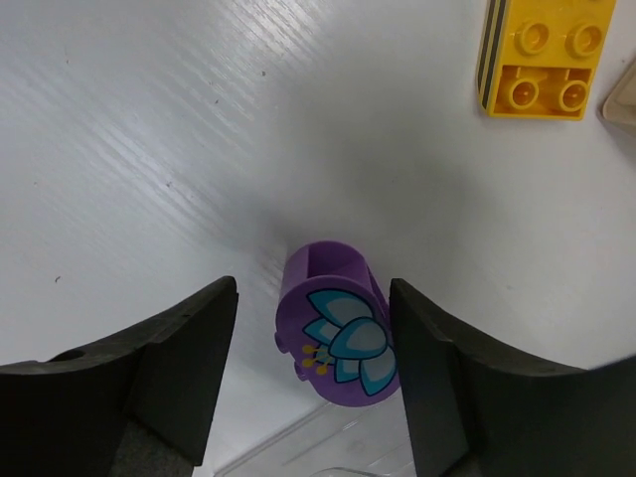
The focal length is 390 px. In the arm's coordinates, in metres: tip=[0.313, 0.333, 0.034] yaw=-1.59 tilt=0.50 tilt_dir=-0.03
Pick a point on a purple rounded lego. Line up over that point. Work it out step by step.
Purple rounded lego: at (338, 323)
Where the gripper would land: (311, 285)
Gap right in the picture ≈ 0.009 m
Gap up in the picture ≈ -0.010 m
Picture right, in the arm's axes = (cos(yaw), sin(yaw)) = (cos(-1.59), sin(-1.59)) = (-0.019, -1.000)
Picture up, in the arm's axes = (-sin(yaw), cos(yaw)) = (1.000, -0.019)
Move = gap right * picture right + gap up * picture up = 0.009 * (-0.019, -1.000) + (-0.010) * (1.000, -0.019) = (-0.010, -0.009) m
Target = tip + move = (0.313, 0.333) + (-0.010, -0.009) = (0.303, 0.324) m
Distance to move = sqrt((-0.010)^2 + (-0.009)^2) = 0.013 m
Lined up before moving (within 0.02 m)? 0.013 < 0.02, so yes
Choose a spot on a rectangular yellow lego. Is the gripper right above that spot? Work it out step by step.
Rectangular yellow lego: at (542, 55)
Where the gripper would land: (311, 285)
Gap right in the picture ≈ 0.071 m
Gap up in the picture ≈ 0.080 m
Picture right, in the arm's axes = (cos(yaw), sin(yaw)) = (cos(-1.59), sin(-1.59)) = (-0.019, -1.000)
Picture up, in the arm's axes = (-sin(yaw), cos(yaw)) = (1.000, -0.019)
Move = gap right * picture right + gap up * picture up = 0.071 * (-0.019, -1.000) + 0.080 * (1.000, -0.019) = (0.079, -0.073) m
Target = tip + move = (0.313, 0.333) + (0.079, -0.073) = (0.392, 0.260) m
Distance to move = sqrt(0.079^2 + (-0.073)^2) = 0.108 m
Lined up (within 0.02 m)? 0.108 >= 0.02, so no
